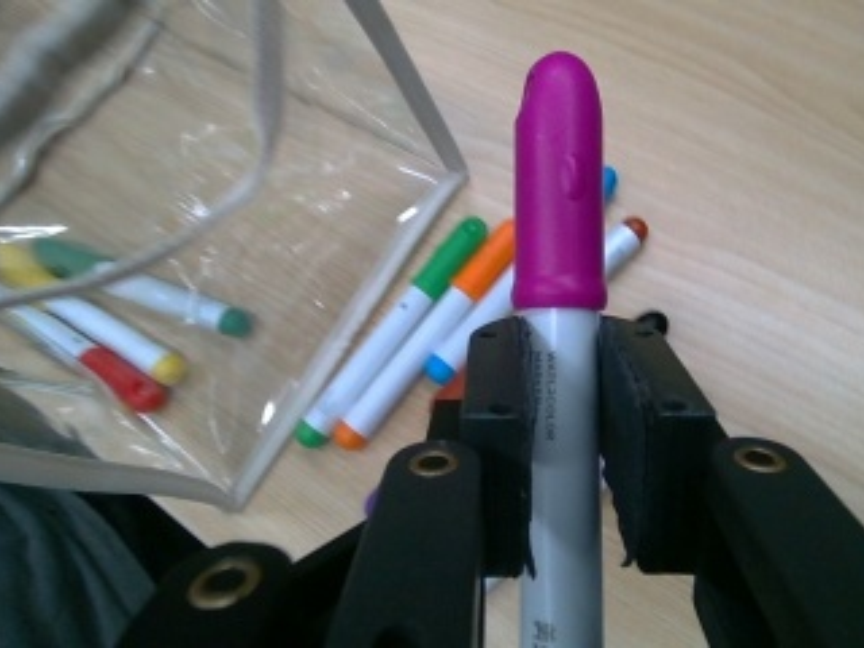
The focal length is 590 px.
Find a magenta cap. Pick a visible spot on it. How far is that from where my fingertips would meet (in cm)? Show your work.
Where the fingertips would meet: pixel (558, 358), depth ≈ 11.2 cm
Magenta cap: pixel (560, 203), depth ≈ 11.4 cm
Ahead = object depth − fingertip depth = 11.4 − 11.2 = 0.2 cm
Right of the fingertips ≈ 0.1 cm
Down from the fingertips ≈ -3.0 cm
Distance = √(ahead² + right² + down²) = √(0.2² + 0.1² + (-3.0)²) = 3.0 cm
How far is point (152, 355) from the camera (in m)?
0.29
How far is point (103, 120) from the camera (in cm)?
35.9
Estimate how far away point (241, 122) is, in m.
0.35
